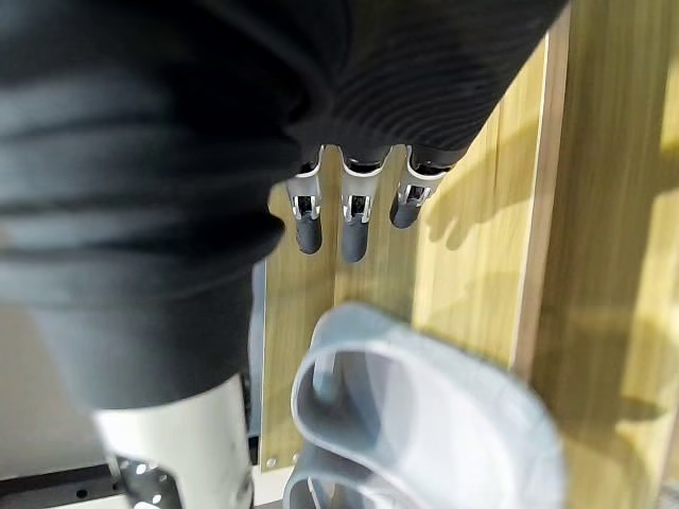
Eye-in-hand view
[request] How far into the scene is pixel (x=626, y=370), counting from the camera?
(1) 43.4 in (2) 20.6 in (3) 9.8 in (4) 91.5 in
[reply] 3
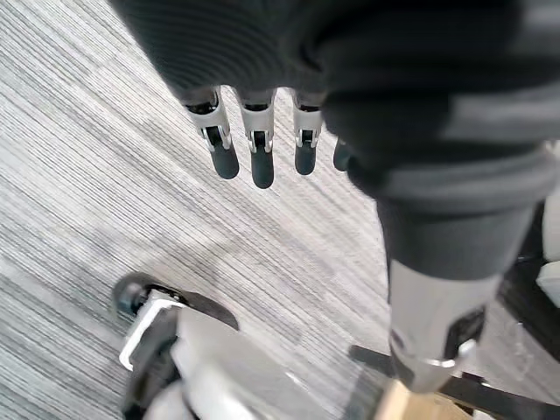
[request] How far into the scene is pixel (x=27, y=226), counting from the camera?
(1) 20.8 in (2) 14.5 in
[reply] 2
